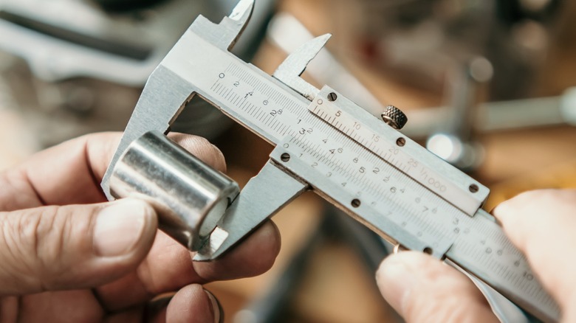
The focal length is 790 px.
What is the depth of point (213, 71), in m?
0.222
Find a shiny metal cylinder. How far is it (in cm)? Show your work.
Pixel: (173, 187)
Opposite edges: (125, 152), (218, 220)
Apparent size = √((218 − 125)² + (220 − 152)²) = 115 px
True size ≈ 2.9 cm
Depth = focal length × true size ÷ apparent size = 790 × 2.9 ÷ 115 = 19.9 cm
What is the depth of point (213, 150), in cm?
23.0
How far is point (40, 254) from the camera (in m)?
0.194
